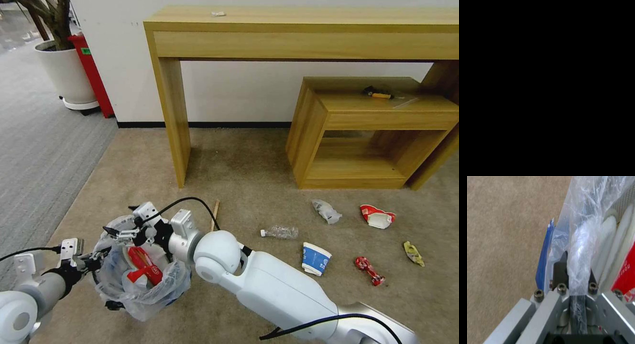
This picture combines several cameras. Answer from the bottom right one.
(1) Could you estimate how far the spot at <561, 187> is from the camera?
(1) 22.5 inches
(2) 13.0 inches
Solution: (1)
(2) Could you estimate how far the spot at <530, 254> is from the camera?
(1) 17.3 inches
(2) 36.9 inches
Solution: (1)
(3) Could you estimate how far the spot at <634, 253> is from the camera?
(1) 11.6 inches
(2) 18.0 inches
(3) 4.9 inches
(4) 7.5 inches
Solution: (3)
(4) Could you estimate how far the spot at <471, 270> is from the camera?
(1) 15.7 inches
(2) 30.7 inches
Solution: (1)
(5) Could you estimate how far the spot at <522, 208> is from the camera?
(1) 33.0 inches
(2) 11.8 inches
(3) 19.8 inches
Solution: (3)
